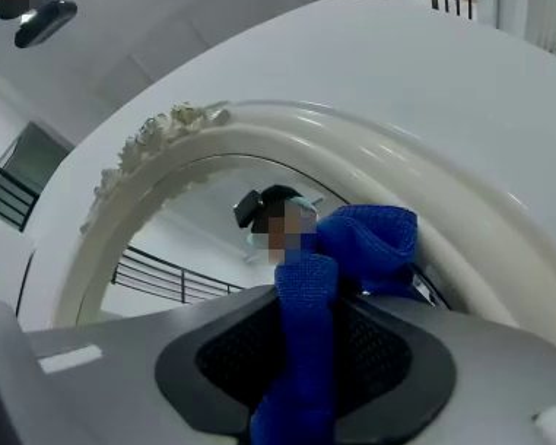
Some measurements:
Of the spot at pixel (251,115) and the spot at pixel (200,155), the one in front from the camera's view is the spot at pixel (251,115).
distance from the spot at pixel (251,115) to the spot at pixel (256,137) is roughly 2.1cm
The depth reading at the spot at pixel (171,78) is 75.0cm.
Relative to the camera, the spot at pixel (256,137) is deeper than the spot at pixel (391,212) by 6.5cm.
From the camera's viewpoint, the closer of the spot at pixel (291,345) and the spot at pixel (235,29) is the spot at pixel (291,345).
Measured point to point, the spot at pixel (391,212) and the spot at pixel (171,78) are 100.3cm apart.
